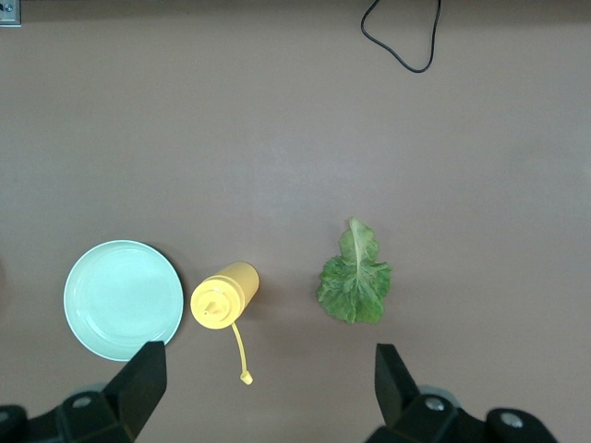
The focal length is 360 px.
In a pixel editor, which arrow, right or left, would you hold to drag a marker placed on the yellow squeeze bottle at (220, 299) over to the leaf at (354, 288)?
right

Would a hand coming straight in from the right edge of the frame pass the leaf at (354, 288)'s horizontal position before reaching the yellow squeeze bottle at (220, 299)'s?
yes

